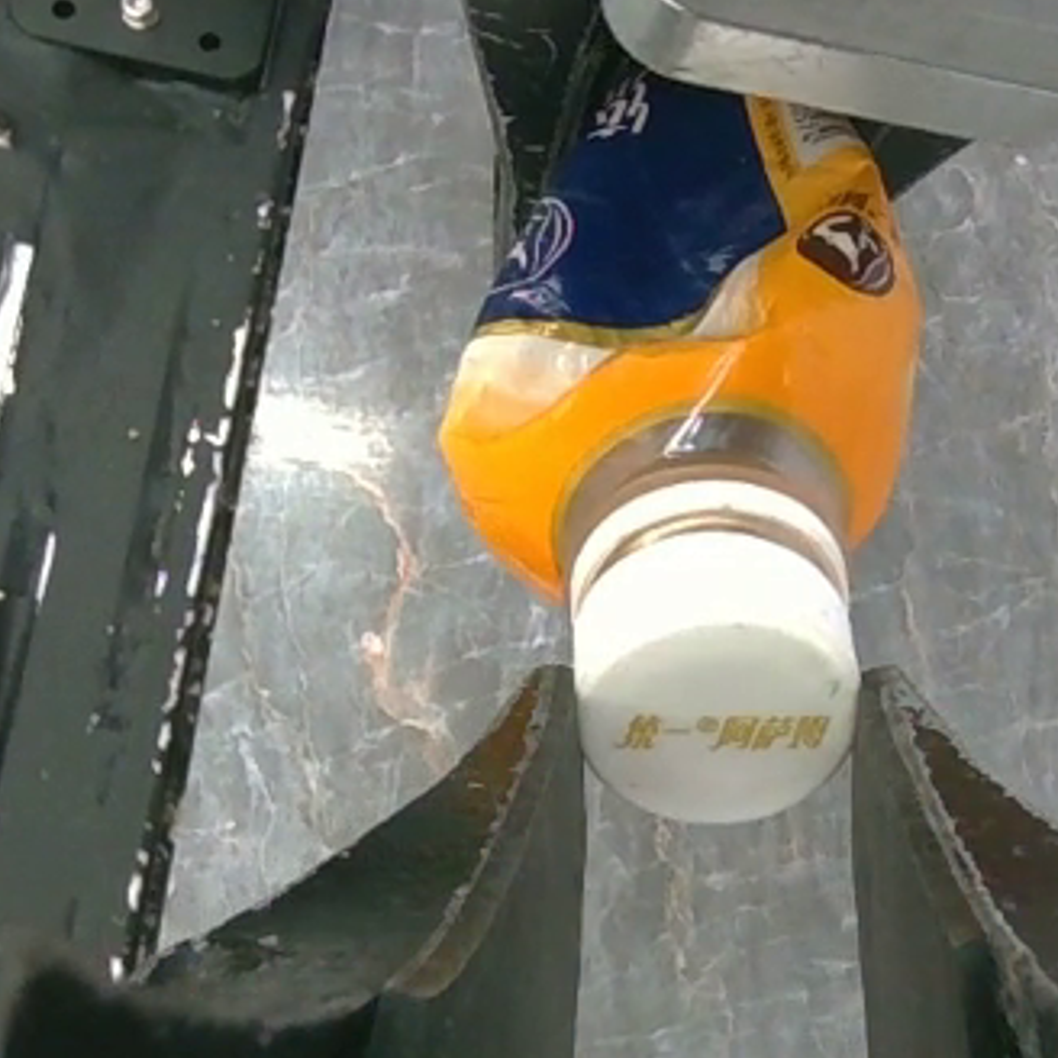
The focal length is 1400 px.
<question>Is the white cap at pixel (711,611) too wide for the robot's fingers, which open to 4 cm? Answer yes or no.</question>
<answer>no</answer>
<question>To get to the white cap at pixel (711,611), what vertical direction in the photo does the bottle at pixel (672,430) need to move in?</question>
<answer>down</answer>
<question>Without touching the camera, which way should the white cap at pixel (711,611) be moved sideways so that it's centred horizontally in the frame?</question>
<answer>left</answer>
